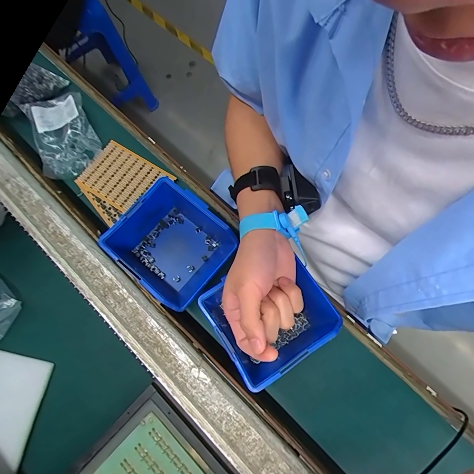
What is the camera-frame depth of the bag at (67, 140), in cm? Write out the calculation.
Edge pixels: (51, 99), (78, 175)
Physical span parallel to the image plane ≈ 12.9 cm
Span in the image = sqrt((78 - 51)^2 + (175 - 99)^2) = 81 px
Focal length ≈ 300 px
Distance from the camera = focal length * physical span / span in the image = 300 * 12.9 / 81 = 47.8 cm
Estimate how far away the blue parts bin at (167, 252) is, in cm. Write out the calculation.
Edge pixels: (129, 208), (209, 280)
Physical span parallel to the image plane ≈ 14.2 cm
Span in the image = sqrt((209 - 129)^2 + (280 - 208)^2) = 108 px
Distance from the camera = focal length * physical span / span in the image = 300 * 14.2 / 108 = 39.4 cm
